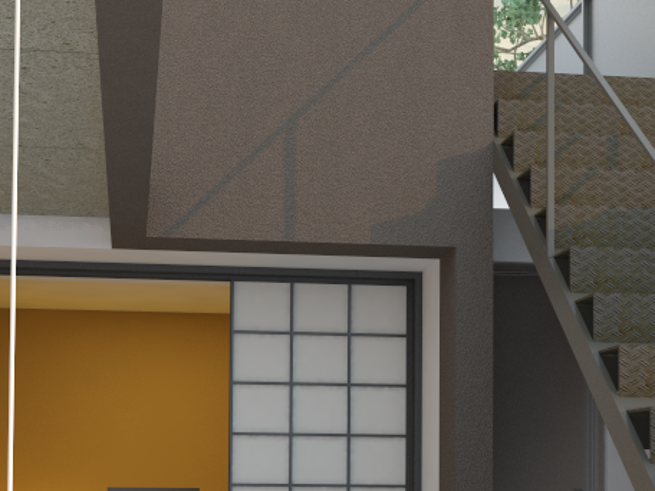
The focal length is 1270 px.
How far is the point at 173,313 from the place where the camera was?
914 cm

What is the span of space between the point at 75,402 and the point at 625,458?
5.46 meters

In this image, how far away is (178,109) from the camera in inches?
230

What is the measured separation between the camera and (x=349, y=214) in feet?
19.3

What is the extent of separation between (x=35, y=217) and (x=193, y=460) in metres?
3.45

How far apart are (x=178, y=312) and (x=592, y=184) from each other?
4.26 m

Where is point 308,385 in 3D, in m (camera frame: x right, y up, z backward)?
(-0.10, -0.71, -6.48)

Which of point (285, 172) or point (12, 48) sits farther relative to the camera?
point (285, 172)

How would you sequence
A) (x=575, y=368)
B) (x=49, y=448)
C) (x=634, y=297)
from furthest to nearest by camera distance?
(x=49, y=448) > (x=575, y=368) > (x=634, y=297)

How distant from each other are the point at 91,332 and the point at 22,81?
16.9 feet

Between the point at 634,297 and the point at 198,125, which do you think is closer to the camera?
the point at 634,297

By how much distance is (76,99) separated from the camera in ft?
13.9

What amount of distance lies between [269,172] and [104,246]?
2.81 feet

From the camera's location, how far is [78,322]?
9.02 meters

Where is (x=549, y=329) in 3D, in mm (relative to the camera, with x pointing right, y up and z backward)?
(1102, -419, -6357)

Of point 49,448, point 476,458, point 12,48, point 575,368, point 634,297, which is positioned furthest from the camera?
point 49,448

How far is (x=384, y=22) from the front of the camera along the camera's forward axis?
6067 millimetres

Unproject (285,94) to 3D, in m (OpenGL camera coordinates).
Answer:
(-0.20, 0.68, -5.93)

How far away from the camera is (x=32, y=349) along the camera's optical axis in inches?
352

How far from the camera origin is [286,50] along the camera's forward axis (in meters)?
5.97

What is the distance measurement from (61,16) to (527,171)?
262cm

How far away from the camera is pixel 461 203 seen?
5.97 metres
